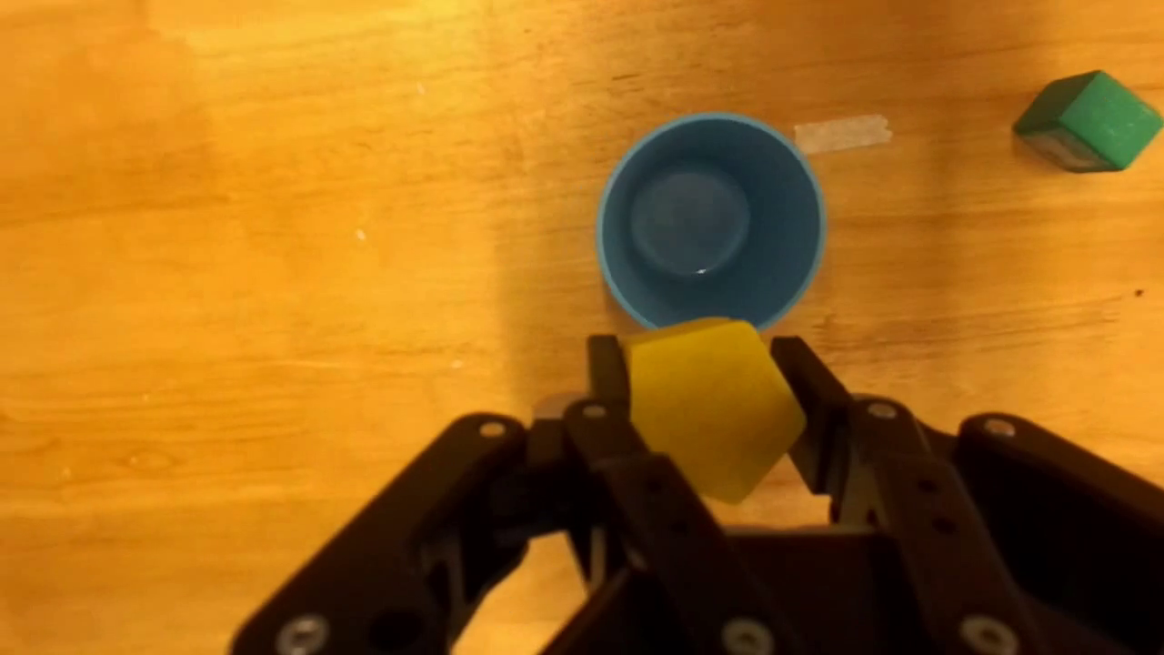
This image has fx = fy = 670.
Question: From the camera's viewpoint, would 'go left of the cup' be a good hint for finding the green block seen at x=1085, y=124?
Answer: No.

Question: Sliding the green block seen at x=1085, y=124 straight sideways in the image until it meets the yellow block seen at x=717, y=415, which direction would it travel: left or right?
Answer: Left.

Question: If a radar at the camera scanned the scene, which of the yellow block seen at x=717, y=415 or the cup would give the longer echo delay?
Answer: The cup.

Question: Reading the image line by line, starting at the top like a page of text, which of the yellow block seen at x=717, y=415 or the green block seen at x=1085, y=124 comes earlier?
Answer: The green block.

